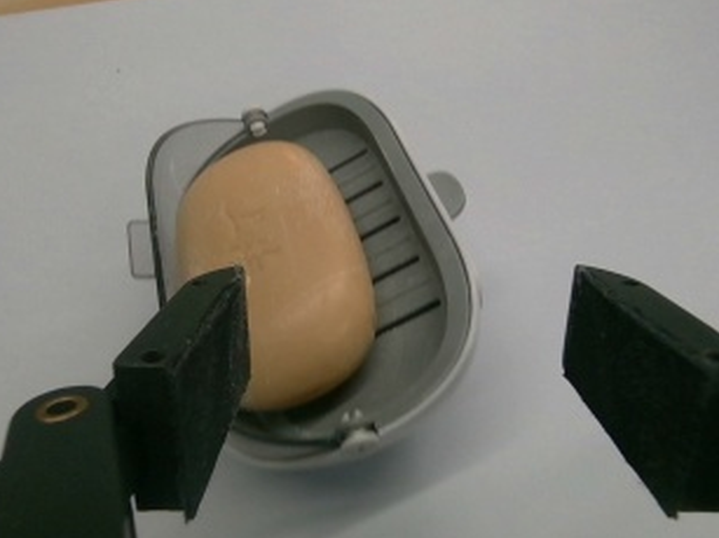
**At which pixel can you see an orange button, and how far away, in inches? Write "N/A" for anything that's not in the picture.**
N/A

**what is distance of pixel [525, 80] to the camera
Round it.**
12 inches

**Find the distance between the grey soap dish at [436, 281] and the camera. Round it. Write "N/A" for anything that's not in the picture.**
6 inches

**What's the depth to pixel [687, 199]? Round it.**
10 inches

